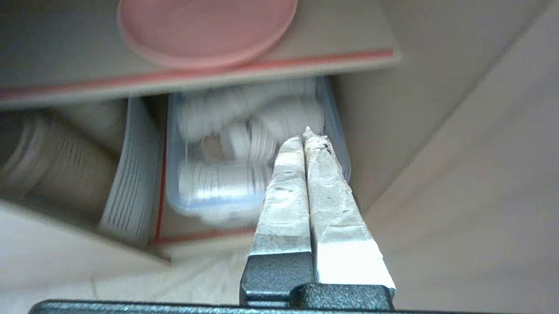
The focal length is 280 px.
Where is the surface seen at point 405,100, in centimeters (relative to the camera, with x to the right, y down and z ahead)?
(13.5, -6.3, 30.3)

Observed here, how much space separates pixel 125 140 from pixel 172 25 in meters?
0.291

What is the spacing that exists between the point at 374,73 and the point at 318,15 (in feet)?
0.349

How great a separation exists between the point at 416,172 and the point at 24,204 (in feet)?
1.320

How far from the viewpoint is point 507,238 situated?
0.202m

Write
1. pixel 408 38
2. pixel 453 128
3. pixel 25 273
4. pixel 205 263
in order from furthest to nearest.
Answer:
pixel 205 263
pixel 25 273
pixel 408 38
pixel 453 128

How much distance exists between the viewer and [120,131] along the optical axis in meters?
0.564

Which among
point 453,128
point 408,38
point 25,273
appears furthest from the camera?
point 25,273

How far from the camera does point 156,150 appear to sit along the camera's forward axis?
0.697 metres

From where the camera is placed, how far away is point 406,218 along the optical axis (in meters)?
0.342

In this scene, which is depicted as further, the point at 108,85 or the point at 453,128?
the point at 108,85

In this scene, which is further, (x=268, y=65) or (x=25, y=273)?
(x=25, y=273)

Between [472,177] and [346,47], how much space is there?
18.3 centimetres

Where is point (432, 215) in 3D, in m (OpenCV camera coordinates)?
(0.155, 0.057, 0.286)

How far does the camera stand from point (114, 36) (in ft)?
1.079

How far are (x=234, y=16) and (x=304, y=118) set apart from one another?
9.55 inches

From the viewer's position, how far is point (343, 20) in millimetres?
330

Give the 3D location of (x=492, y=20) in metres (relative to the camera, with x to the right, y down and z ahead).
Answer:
(0.135, -0.089, 0.178)

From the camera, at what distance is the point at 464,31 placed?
203 mm

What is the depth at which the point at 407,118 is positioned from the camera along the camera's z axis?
305mm

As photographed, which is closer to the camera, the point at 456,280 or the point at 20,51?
the point at 456,280

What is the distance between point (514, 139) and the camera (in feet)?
0.586

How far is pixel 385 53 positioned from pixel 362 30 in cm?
4.0
